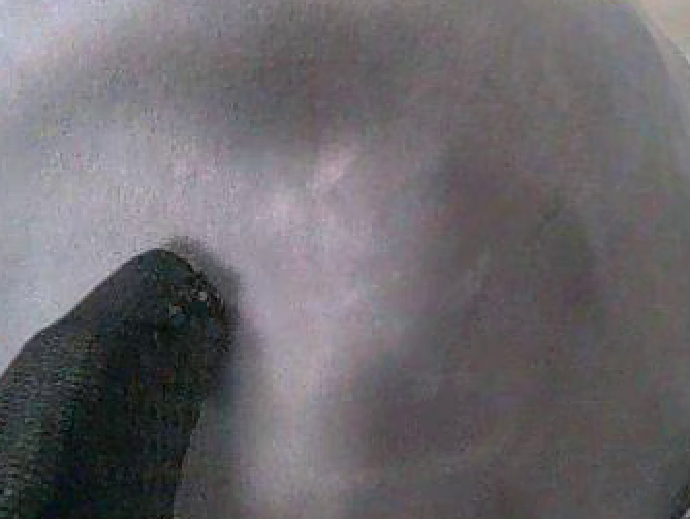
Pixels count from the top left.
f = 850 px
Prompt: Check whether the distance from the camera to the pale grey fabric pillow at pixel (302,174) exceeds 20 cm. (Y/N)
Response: N

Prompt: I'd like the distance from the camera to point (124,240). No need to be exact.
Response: approx. 11 cm

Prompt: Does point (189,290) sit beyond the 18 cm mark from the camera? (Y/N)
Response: N

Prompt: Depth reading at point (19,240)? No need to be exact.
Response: approx. 11 cm

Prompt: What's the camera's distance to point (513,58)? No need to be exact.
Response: approx. 12 cm

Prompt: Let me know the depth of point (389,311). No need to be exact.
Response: approx. 11 cm

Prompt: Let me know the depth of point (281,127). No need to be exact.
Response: approx. 11 cm

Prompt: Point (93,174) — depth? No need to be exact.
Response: approx. 11 cm

